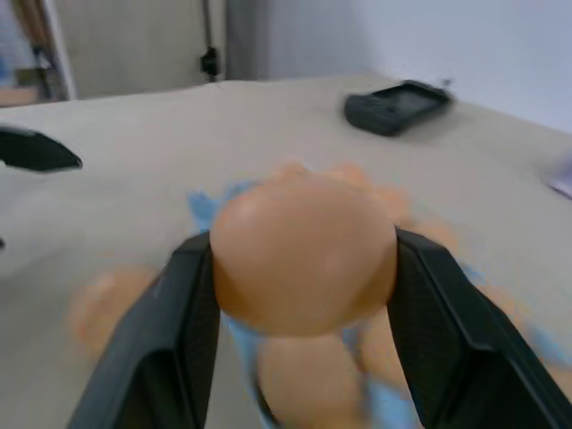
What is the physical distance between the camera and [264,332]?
3.27 inches

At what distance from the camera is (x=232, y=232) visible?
0.08 metres

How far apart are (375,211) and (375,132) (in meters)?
0.42

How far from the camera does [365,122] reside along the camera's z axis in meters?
0.47

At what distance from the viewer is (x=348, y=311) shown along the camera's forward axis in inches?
3.12

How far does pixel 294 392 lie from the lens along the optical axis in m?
0.14

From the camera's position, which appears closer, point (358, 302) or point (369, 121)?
point (358, 302)

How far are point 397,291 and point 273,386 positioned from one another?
0.09 metres

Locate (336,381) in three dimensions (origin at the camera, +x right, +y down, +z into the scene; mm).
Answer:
(23, 70, 148)

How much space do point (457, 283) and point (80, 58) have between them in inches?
39.86

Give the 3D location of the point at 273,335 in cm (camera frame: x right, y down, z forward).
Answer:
(-0.2, 2.9, 8.3)

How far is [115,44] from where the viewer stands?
85.9cm

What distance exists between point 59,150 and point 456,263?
0.763ft

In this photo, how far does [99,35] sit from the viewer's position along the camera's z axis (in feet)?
2.74

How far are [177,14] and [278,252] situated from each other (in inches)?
38.88

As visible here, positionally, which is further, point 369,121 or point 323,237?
point 369,121

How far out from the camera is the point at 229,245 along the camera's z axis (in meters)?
0.08

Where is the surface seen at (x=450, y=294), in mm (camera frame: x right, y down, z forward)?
(31, 15, 65)

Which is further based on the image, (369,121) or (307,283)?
(369,121)

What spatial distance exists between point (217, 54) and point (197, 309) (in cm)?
100.6

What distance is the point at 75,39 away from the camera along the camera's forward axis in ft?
2.70
